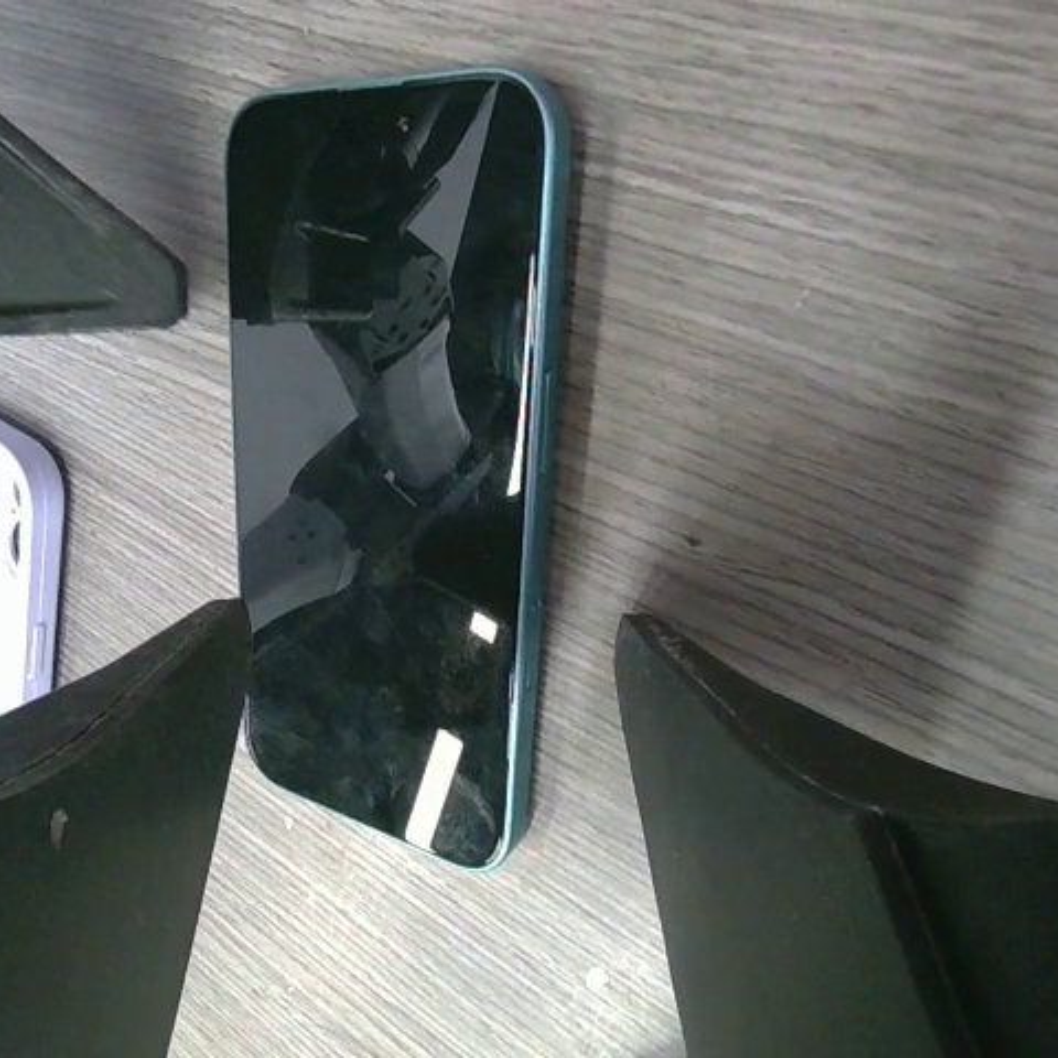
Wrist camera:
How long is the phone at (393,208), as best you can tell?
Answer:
roughly 14.4 centimetres
